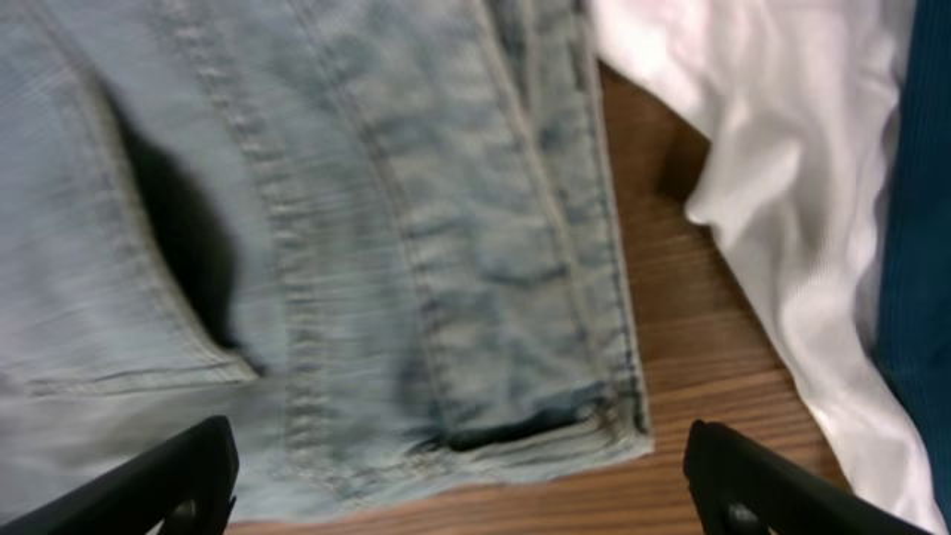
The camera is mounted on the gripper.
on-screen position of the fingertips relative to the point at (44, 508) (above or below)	above
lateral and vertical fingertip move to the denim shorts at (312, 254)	4.7 cm left and 1.5 cm up
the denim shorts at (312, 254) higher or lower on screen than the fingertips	higher
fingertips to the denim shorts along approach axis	5.8 cm
